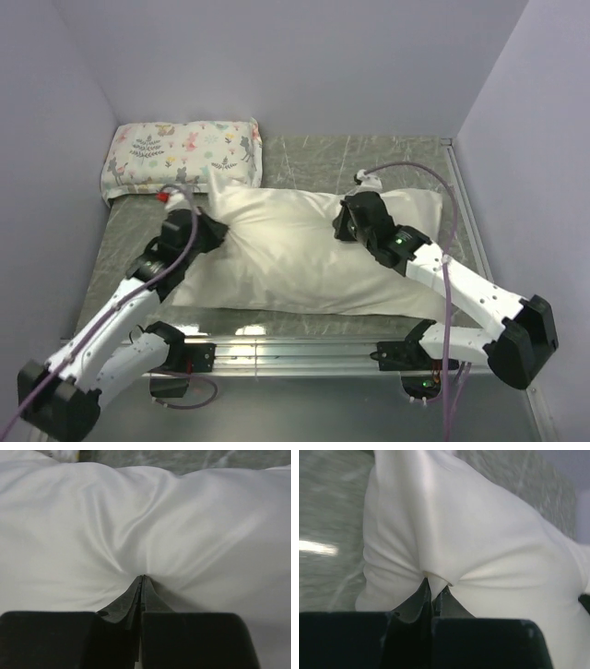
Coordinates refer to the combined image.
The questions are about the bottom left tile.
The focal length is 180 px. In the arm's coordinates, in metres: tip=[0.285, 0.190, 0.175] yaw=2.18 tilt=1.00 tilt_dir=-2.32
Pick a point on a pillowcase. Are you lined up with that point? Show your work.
Pillowcase: pixel (146, 518)
Spot straight below the gripper: (147, 580)
Offset right in the image: about -0.001 m
Offset up in the image: about 0.056 m
Image right, in the arm's axes = (cos(yaw), sin(yaw)) = (cos(2.18), sin(2.18)) = (-0.572, 0.820)
Image up, in the arm's axes = (-sin(yaw), cos(yaw)) = (-0.820, -0.572)
Move = offset right * image right + offset up * image up = -0.001 * (-0.572, 0.820) + 0.056 * (-0.820, -0.572) = (-0.045, -0.033) m
Goal = tip + move = (0.285, 0.190) + (-0.045, -0.033) = (0.240, 0.157) m
Distance to move = sqrt((-0.045)^2 + (-0.033)^2) = 0.056 m
Lined up (within 0.02 m)? 0.056 >= 0.02, so no
